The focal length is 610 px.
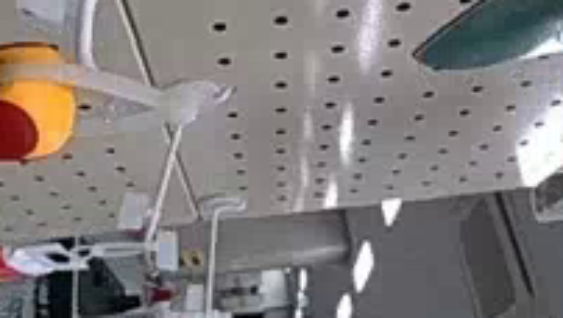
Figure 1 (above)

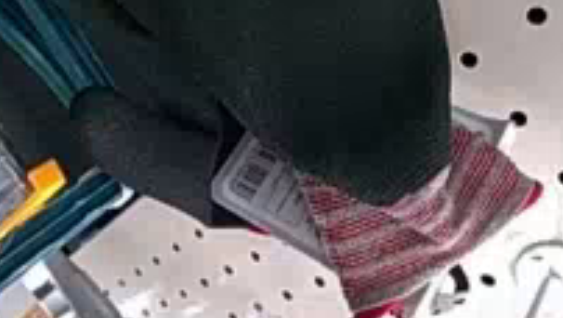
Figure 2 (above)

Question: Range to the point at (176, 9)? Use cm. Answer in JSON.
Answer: {"answer_cm": 18.8}

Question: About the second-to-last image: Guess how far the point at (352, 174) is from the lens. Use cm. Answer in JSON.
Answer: {"answer_cm": 46.7}

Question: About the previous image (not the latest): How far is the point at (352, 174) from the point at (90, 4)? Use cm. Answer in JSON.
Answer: {"answer_cm": 33.8}

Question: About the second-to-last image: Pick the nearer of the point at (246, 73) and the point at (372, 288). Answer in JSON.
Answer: {"answer": "point at (246, 73)"}

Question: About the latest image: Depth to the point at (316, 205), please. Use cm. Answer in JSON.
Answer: {"answer_cm": 20.2}

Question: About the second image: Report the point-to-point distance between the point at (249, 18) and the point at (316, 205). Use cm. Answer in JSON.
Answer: {"answer_cm": 6.4}

